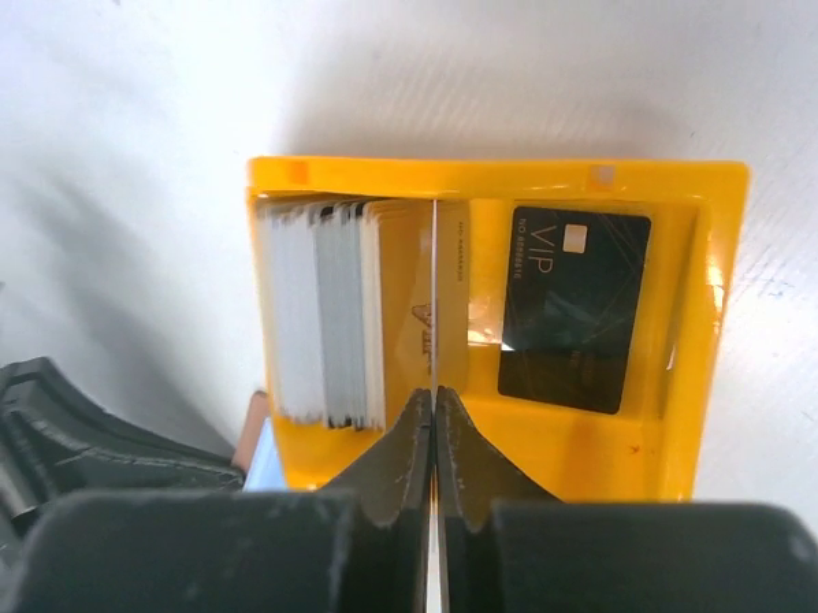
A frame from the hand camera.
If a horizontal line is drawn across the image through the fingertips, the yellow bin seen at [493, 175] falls above it.
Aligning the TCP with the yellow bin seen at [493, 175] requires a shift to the right.
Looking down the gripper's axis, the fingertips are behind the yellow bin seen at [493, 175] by 4 centimeters.
